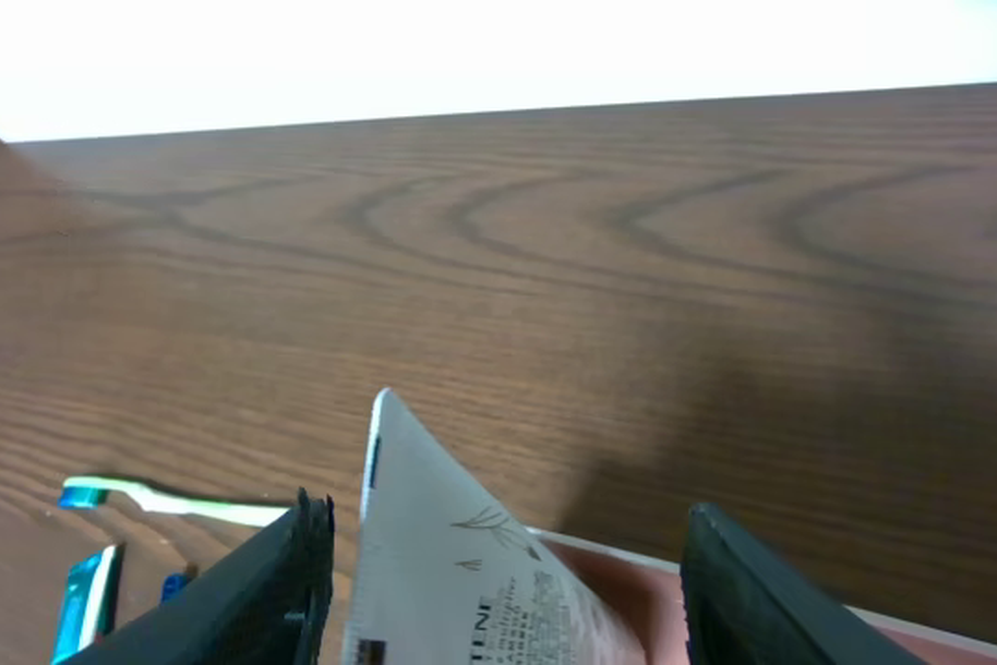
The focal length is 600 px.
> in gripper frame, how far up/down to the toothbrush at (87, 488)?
down by 17.2 cm
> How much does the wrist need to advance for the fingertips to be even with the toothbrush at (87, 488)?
22.1 cm
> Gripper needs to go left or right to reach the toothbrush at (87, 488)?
left
